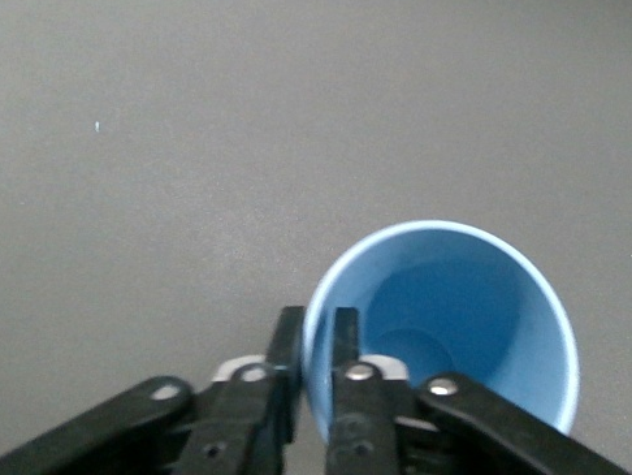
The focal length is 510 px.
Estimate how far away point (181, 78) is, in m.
0.354
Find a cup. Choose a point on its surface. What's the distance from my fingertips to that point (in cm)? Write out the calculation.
Where the fingertips would meet: pixel (320, 358), depth ~ 16.4 cm
Cup: pixel (446, 333), depth ~ 21.5 cm
Ahead = object depth - fingertip depth = 21.5 - 16.4 = 5.1 cm
Right of the fingertips ~ 5.0 cm
Down from the fingertips ~ 0.8 cm
Distance = sqrt(ahead**2 + right**2 + down**2) = sqrt(5.1**2 + 5.0**2 + 0.8**2) = 7.2 cm
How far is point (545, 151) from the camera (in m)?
0.299
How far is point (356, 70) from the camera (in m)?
0.344
